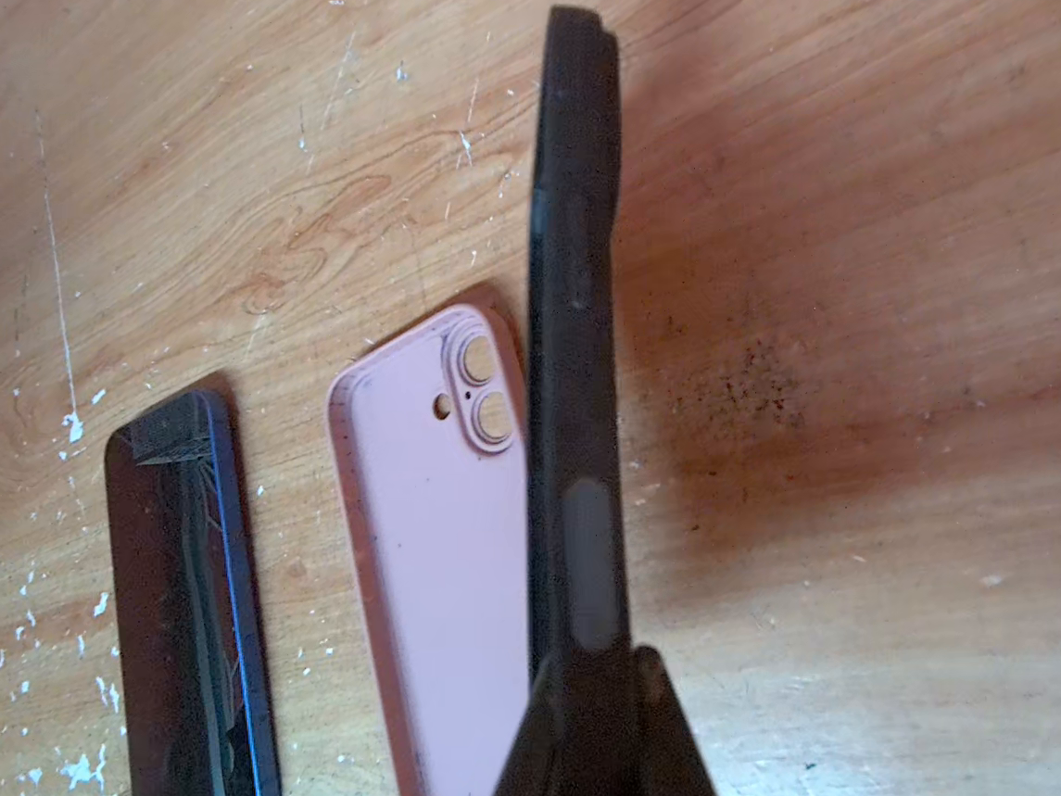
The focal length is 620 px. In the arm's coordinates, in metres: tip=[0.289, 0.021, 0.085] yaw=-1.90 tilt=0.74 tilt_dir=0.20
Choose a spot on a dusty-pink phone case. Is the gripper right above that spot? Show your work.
Dusty-pink phone case: pixel (428, 476)
Spot straight below the gripper: (726, 587)
Gap right in the image ≈ -0.095 m
Gap up in the image ≈ 0.022 m
Image right, in the arm's axes = (cos(yaw), sin(yaw)) = (cos(-1.90), sin(-1.90)) = (-0.323, -0.946)
Image up, in the arm's axes = (-sin(yaw), cos(yaw)) = (0.946, -0.323)
Move = gap right × image right + gap up × image up = -0.095 × (-0.323, -0.946) + 0.022 × (0.946, -0.323) = (0.051, 0.083) m
Target = tip + move = (0.289, 0.021) + (0.051, 0.083) = (0.340, 0.104) m
Length of the move = √(0.051² + 0.083²) = 0.097 m
Lined up (within 0.02 m)? 0.097 ≥ 0.02, so no
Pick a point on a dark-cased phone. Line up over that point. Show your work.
Dark-cased phone: pixel (206, 789)
Spot straight below the gripper: (726, 587)
Gap right in the image ≈ -0.185 m
Gap up in the image ≈ -0.081 m
Image right, in the arm's axes = (cos(yaw), sin(yaw)) = (cos(-1.90), sin(-1.90)) = (-0.323, -0.946)
Image up, in the arm's axes = (-sin(yaw), cos(yaw)) = (0.946, -0.323)
Move = gap right × image right + gap up × image up = -0.185 × (-0.323, -0.946) + (-0.081) × (0.946, -0.323) = (-0.017, 0.201) m
Target = tip + move = (0.289, 0.021) + (-0.017, 0.201) = (0.272, 0.222) m
Length of the move = √((-0.017)² + 0.201²) = 0.202 m
Lined up before moving (within 0.02 m)? 0.202 ≥ 0.02, so no
